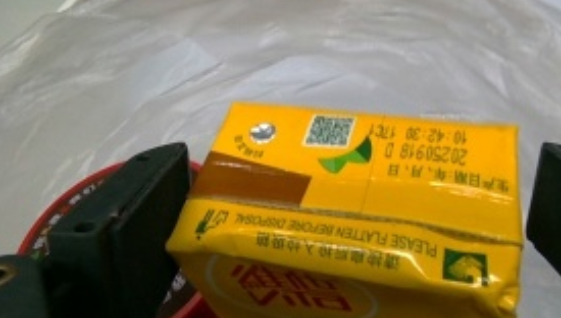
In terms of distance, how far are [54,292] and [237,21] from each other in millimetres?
126

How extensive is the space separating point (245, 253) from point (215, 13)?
113mm

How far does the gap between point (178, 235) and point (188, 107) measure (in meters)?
0.128

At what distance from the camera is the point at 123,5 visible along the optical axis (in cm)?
15.7

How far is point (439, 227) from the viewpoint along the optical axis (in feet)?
0.241

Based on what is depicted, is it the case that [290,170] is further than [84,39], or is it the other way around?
[84,39]

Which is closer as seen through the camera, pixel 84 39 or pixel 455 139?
pixel 455 139

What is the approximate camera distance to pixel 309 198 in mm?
82

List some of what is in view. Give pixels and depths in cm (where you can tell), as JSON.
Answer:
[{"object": "clear plastic bag", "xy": [380, 37]}, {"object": "yellow juice carton", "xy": [349, 243], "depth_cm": 6.9}]

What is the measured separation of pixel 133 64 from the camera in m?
0.173

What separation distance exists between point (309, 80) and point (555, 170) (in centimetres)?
13.5

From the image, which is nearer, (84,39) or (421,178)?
(421,178)

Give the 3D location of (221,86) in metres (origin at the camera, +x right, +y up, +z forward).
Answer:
(-0.025, 0.031, 0.194)

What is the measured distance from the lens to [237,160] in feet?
0.303

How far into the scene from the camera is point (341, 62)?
191mm

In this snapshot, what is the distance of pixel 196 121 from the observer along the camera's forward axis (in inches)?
7.87

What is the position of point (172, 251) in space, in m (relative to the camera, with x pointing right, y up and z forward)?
(-0.017, -0.015, 0.072)

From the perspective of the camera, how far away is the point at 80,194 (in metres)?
0.143
